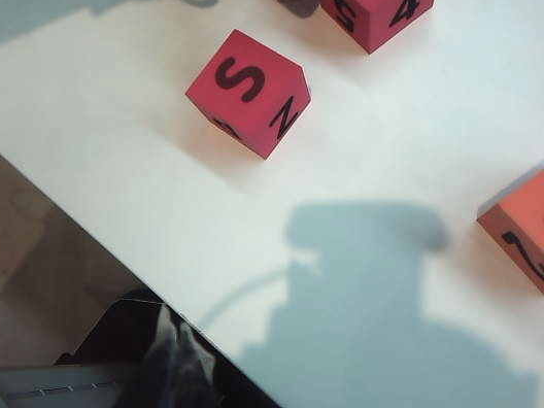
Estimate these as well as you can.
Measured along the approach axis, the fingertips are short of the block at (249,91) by 18.9 centimeters.
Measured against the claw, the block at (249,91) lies right.
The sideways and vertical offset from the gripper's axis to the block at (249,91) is 2.2 centimeters to the right and 2.6 centimeters down.
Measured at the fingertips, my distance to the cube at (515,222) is 18.6 centimeters.
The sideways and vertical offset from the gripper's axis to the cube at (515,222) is 14.1 centimeters to the right and 5.4 centimeters down.
